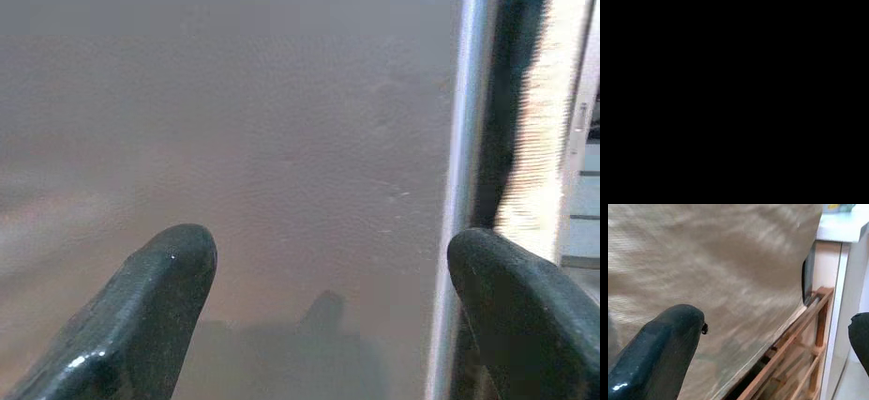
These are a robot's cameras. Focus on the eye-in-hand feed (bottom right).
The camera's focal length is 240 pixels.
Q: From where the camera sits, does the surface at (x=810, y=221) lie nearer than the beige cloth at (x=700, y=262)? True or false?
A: False
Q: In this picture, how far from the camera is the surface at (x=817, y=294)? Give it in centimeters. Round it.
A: It's roughly 60 cm from the lens.
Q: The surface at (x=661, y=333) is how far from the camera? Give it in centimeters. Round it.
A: Estimated at 7 cm.
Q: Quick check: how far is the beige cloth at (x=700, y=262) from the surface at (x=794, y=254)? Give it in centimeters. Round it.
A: Straight line: 21 cm.
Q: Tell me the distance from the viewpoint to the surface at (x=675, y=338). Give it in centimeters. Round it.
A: The camera is 8 cm from the surface at (x=675, y=338).
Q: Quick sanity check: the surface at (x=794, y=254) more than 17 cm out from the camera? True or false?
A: True
